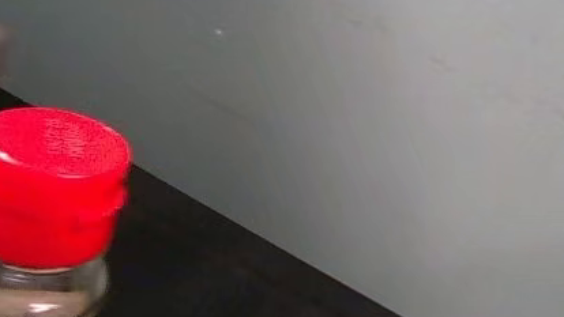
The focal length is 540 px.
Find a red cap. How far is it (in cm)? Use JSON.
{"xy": [45, 196], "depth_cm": 10.5}
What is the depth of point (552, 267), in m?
0.649
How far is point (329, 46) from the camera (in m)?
0.644
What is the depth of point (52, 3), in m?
0.735
